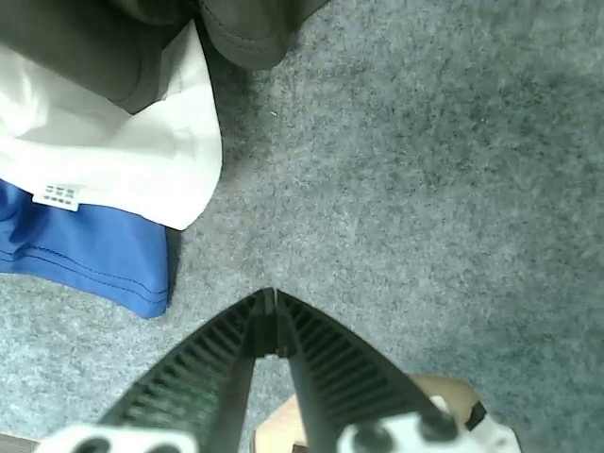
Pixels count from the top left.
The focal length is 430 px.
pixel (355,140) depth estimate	21.3 centimetres
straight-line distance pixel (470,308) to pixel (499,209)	5.3 centimetres
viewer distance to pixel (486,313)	22.3 centimetres
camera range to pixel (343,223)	22.1 centimetres
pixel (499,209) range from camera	21.4 centimetres
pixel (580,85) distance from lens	19.9 centimetres
